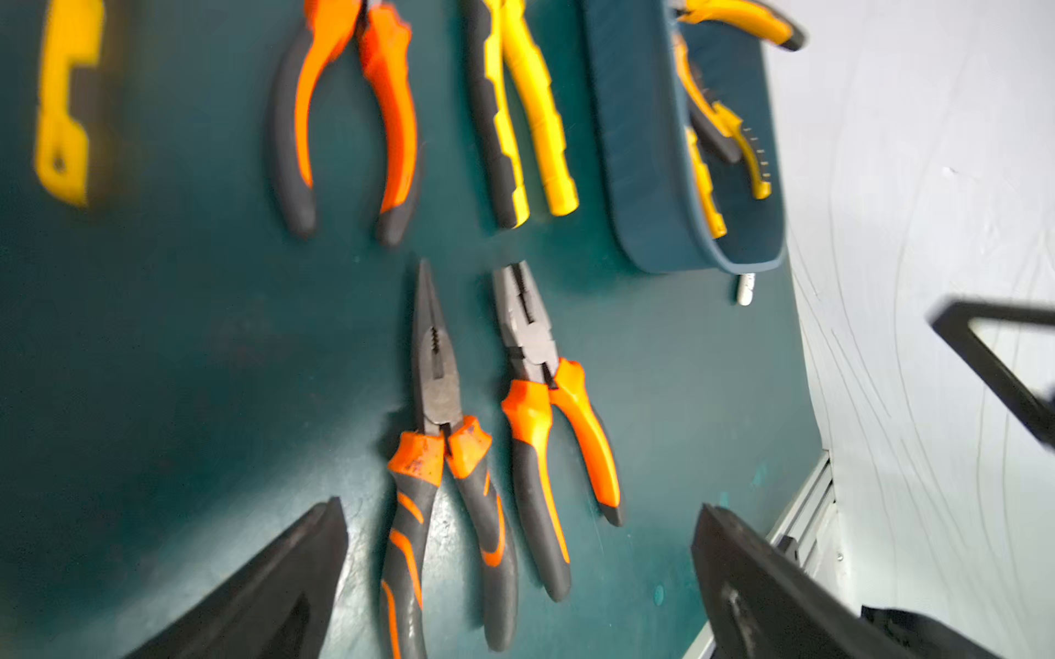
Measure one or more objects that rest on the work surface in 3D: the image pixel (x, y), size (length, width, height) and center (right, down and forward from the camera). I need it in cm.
- orange black pliers: [543, 379]; [15.3, 6.3, 1.8]; [0.8, 4.5, 19.5] cm

